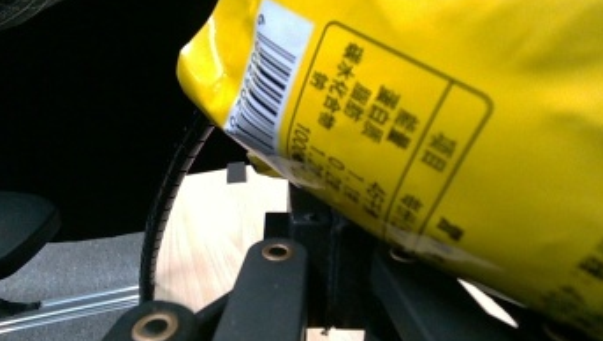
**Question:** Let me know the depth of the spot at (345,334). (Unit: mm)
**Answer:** 241 millimetres.

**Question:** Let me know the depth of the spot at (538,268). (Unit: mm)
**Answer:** 53 millimetres.

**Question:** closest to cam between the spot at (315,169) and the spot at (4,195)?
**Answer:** The spot at (315,169).

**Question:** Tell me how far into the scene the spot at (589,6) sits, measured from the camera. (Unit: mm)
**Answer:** 44 millimetres.

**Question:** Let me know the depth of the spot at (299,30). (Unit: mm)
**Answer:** 61 millimetres.

